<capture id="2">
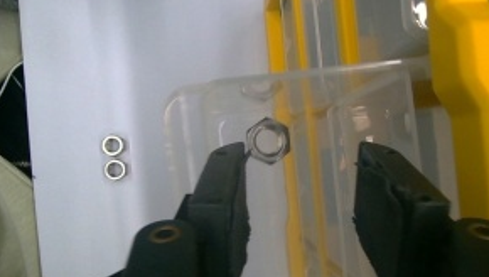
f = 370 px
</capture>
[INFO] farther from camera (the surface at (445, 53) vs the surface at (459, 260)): the surface at (445, 53)
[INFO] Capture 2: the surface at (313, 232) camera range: 14 inches
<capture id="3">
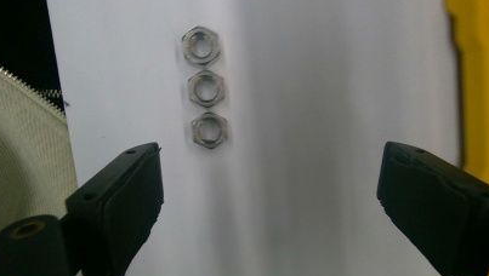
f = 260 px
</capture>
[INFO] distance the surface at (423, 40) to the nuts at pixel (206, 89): 6 inches
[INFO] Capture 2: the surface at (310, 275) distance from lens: 15 inches
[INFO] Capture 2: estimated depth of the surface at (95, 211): 15 inches
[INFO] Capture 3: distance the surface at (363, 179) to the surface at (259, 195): 3 inches
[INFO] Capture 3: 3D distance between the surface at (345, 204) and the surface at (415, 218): 4 inches
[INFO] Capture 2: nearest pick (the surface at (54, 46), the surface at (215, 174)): the surface at (215, 174)
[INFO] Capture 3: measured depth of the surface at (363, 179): 7 inches
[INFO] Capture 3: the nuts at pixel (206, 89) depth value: 7 inches
